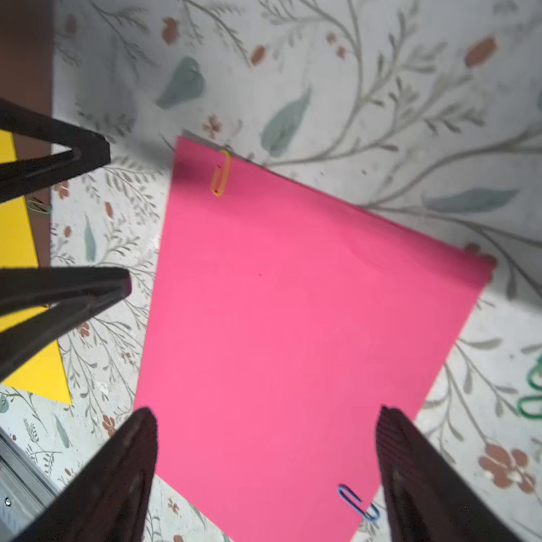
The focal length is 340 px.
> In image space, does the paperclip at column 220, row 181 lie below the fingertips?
no
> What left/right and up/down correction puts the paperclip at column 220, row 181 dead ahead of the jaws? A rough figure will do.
left: 3cm, up: 3cm
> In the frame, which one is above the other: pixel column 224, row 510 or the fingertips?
the fingertips
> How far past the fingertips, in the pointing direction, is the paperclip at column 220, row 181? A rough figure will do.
approximately 10cm
